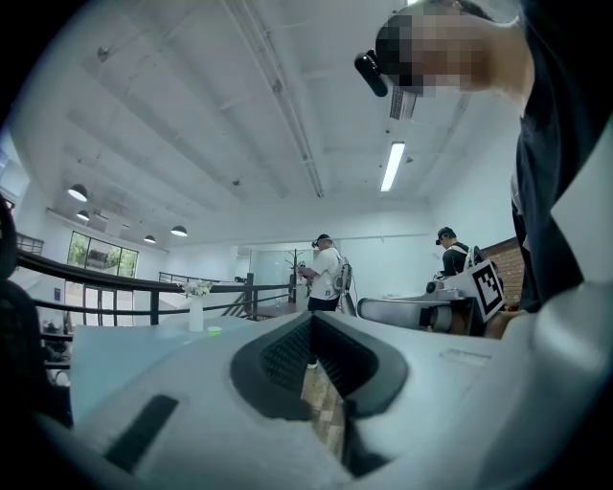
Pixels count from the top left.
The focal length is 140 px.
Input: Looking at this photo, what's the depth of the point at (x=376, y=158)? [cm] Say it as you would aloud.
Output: Two hundred sixty-two centimetres.
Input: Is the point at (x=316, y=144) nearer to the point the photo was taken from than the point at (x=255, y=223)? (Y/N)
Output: Y.
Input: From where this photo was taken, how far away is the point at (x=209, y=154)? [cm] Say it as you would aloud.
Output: Two hundred fifty-eight centimetres.
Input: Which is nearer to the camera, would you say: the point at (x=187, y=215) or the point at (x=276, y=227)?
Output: The point at (x=276, y=227).
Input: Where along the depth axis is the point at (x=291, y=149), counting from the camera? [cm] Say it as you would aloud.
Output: Two hundred sixty-six centimetres.
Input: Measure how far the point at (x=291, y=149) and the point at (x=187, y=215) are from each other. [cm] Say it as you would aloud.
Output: Five hundred thirteen centimetres.
